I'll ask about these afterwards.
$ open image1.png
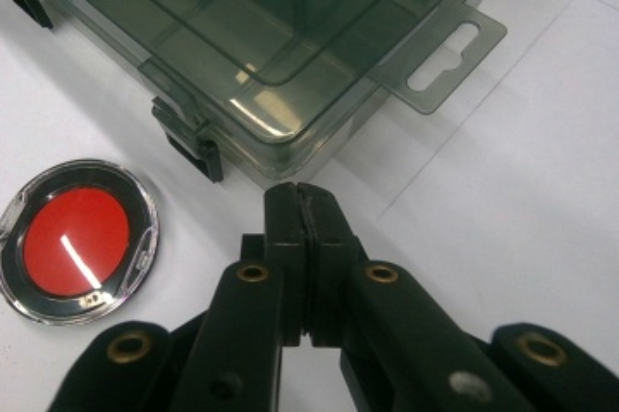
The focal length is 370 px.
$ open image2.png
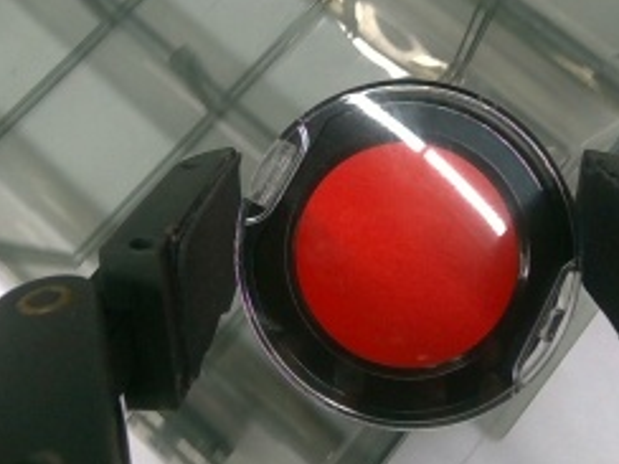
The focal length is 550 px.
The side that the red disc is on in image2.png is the right.
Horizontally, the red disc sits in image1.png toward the left.
